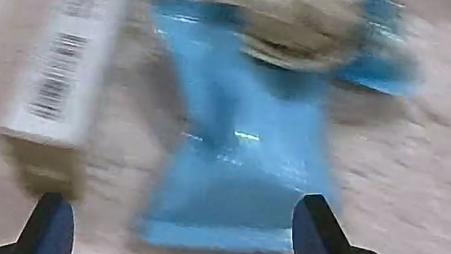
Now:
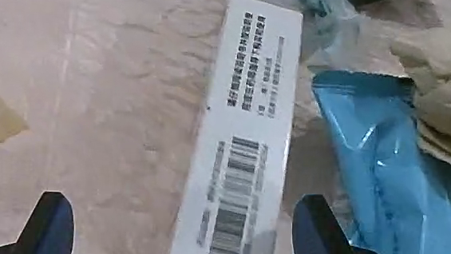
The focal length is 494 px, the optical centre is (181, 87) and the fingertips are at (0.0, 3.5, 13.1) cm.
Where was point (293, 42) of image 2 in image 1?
out of view
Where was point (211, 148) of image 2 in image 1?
[48, 44]
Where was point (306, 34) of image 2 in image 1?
out of view
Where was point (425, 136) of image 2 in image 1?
[255, 46]
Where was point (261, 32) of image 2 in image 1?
out of view
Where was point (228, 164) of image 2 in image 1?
[56, 51]
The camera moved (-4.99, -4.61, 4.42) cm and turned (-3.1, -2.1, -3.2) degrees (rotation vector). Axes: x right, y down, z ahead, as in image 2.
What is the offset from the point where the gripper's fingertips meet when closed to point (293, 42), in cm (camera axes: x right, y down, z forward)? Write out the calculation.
Same point in image 1: out of view, so can't triangulate
Estimated depth ~ 16.0 cm
Right of the camera = (x - centre x) * depth / focal length = (293 - 181) * 16.0 / 494 = 3.6 cm
Down from the camera = (y - centre y) * depth / focal length = (42 - 87) * 16.0 / 494 = -1.5 cm
Offset = (right, down, depth) - fingertips = (3.6, -1.5, 16.0) - (0.0, 3.5, 13.1) = (3.6, -5.0, 2.9) cm
If I closed now, would that point be between the fingertips? no
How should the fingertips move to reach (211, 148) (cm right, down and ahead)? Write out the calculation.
Same point in image 1: (48, 44)
Lens distortion: small
Without the rotation = (48, 44) rotated by (3.1, 2.1, 3.2) degrees = (70, 11)
Shift in x = 70 - 211 = -141 px
Pixels from centre = 70 - 181 = -111 px
Depth = (focal length * move right - pixels from centre * move ahead) / shift = (494 * (-4.99) - (-111) * 4.42) / (-141) = (-2465.06 - (-490.62)) / (-141) = -1974.44 / (-141) = 14.0 cm
Right of the camera = (x - centre x) * depth / focal length = (211 - 181) * 14.0 / 494 = 0.9 cm
Down from the camera = (y - centre y) * depth / focal length = (148 - 87) * 14.0 / 494 = 1.7 cm
Offset = (right, down, depth) - fingertips = (0.9, 1.7, 14.0) - (0.0, 3.5, 13.1) = (0.9, -1.8, 0.9) cm
If I closed now, would that point be between the fingertips? maybe
